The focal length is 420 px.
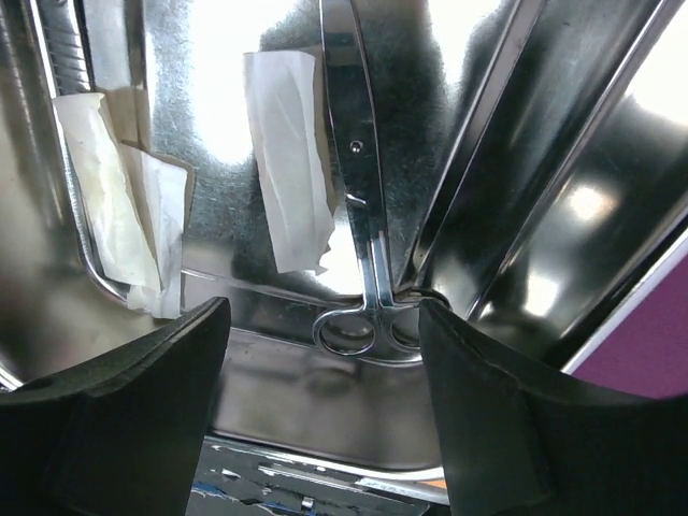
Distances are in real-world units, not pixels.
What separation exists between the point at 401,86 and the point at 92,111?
8.5 cm

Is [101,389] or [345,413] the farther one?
[345,413]

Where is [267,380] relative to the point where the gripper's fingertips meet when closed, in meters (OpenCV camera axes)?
(-0.022, 0.028, 0.011)

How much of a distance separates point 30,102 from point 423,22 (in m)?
0.11

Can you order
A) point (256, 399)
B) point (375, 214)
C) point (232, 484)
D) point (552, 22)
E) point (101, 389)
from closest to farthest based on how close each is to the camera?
point (101, 389) → point (552, 22) → point (375, 214) → point (256, 399) → point (232, 484)

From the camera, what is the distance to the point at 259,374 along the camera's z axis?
161mm

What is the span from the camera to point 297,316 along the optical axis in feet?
0.53

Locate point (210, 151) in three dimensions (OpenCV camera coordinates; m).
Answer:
(-0.039, -0.031, 0.123)

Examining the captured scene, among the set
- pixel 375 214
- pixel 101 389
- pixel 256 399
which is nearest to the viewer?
pixel 101 389

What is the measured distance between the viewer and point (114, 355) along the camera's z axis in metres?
0.09

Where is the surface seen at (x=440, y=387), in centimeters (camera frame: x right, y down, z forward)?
(2.9, 3.9, 12.2)

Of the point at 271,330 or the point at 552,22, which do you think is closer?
the point at 552,22

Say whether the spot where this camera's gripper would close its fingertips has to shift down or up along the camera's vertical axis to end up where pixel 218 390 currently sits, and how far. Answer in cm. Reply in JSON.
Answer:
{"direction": "down", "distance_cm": 3.0}

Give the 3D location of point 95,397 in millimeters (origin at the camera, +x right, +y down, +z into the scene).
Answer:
(-41, 24, 69)

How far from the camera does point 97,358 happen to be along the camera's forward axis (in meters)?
0.09

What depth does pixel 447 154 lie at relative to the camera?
0.385 ft

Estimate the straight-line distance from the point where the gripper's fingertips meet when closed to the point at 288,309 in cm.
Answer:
1.8

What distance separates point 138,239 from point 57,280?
0.113 ft

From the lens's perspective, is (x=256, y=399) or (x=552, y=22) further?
(x=256, y=399)

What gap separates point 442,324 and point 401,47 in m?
0.07

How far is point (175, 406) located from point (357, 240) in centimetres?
7.2

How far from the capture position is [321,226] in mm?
135

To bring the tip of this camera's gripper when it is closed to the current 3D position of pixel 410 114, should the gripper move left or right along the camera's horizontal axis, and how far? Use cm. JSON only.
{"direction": "right", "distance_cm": 2.5}

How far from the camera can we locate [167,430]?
0.325 feet

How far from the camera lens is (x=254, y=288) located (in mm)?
156

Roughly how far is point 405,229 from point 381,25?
60mm

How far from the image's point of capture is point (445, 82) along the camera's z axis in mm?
105
